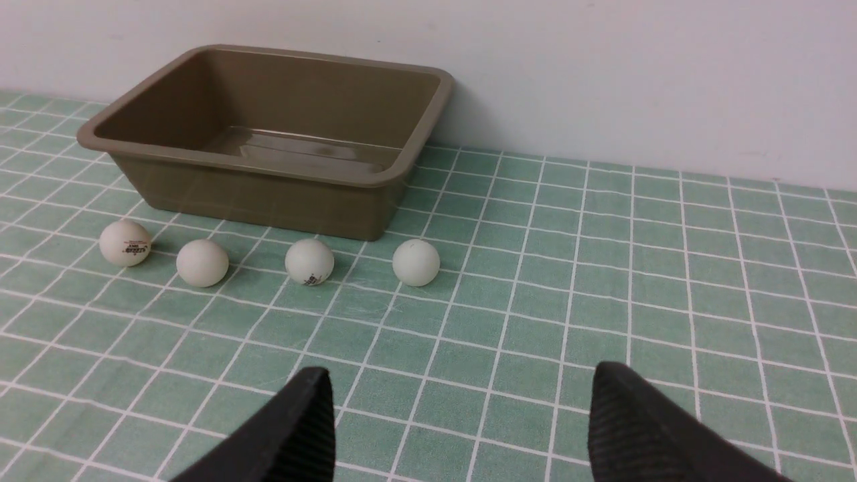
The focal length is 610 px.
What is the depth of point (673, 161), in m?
0.657
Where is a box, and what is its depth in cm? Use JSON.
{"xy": [263, 136], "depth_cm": 71.5}
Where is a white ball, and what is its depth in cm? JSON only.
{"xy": [415, 256], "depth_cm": 50.0}
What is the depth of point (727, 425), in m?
0.418
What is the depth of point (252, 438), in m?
0.088
